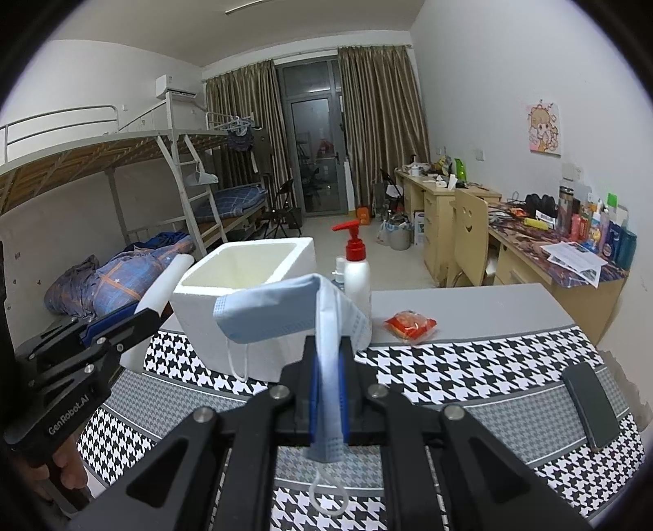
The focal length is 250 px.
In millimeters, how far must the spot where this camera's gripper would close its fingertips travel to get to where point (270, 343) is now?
178

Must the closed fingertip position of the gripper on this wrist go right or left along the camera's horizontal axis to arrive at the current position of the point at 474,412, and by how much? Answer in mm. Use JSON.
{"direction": "right", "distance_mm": 191}

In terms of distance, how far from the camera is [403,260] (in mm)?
2311

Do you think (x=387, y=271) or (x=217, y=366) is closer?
(x=217, y=366)

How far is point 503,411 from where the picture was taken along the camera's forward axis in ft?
0.770

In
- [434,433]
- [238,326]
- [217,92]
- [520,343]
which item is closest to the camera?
[434,433]

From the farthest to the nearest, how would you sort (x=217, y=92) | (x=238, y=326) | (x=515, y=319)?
(x=217, y=92) > (x=515, y=319) > (x=238, y=326)

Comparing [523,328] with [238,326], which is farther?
[523,328]

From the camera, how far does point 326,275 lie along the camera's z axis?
2.222m

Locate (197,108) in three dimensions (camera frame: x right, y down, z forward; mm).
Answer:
(-2070, -2710, 2915)

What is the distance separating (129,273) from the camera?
1.074 metres

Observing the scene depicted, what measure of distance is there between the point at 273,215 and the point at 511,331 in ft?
9.664

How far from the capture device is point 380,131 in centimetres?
314.4

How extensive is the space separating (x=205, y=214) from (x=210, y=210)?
0.308 ft

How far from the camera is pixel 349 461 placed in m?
0.227

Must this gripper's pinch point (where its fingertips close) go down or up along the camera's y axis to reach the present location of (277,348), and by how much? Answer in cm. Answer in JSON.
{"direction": "down", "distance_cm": 4.9}

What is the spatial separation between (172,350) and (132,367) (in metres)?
0.353

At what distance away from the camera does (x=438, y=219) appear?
163.2 centimetres

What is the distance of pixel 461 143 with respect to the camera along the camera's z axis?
6.599ft

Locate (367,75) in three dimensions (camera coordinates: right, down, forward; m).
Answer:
(0.582, -2.930, 2.714)

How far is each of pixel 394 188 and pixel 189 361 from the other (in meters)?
3.040

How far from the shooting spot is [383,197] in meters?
3.170

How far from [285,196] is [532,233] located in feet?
9.640

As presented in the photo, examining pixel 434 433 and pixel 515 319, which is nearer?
pixel 434 433

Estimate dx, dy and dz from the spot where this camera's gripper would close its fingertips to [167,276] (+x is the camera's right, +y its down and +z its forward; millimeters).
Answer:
(-125, -38, 37)

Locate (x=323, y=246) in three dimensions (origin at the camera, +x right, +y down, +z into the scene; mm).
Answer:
(-35, -359, 2835)

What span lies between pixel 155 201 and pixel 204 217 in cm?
69.7
